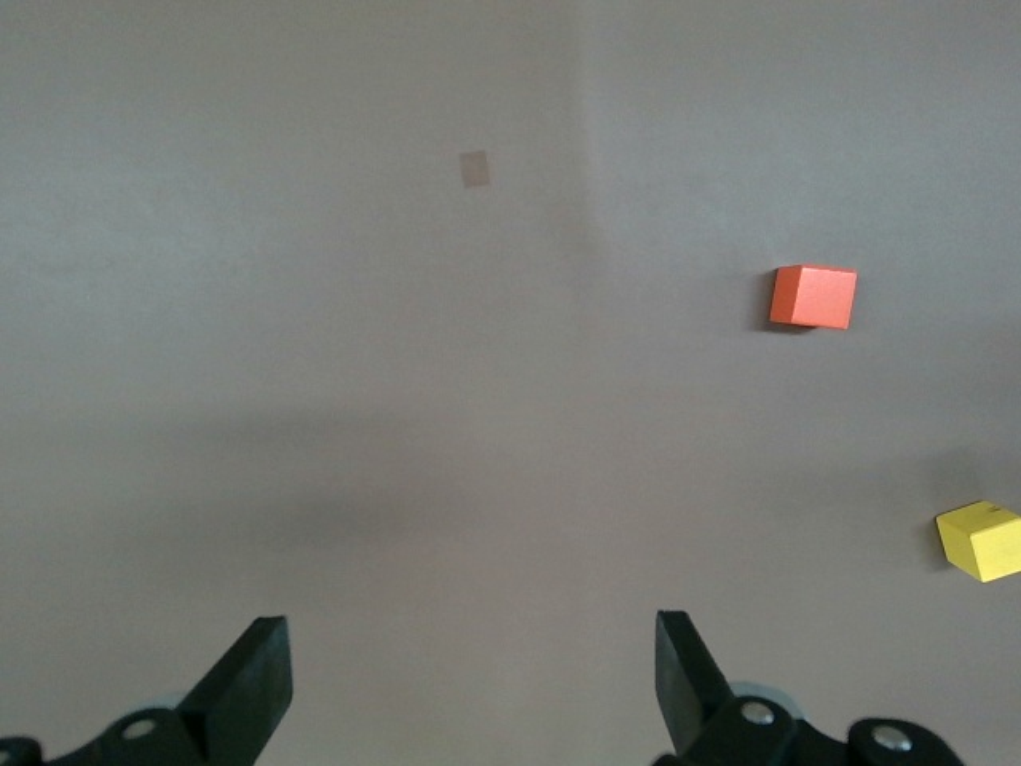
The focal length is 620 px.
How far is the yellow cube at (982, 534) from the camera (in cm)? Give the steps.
Physical size ≈ 6.9 cm
Edges: (973, 503), (995, 577)
Size in the image = √((995 - 973)² + (577 - 503)²) = 77 px
Depth = focal length · physical size / size in the image = 620 · 6.9 / 77 = 55.6 cm
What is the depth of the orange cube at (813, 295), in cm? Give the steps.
Physical size ≈ 5.1 cm
Edges: (809, 326), (817, 265)
Size in the image = √((817 - 809)² + (326 - 265)²) = 62 px
Depth = focal length · physical size / size in the image = 620 · 5.1 / 62 = 51.0 cm
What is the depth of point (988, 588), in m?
0.603
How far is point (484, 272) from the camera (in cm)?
55.7
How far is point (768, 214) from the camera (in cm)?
55.0
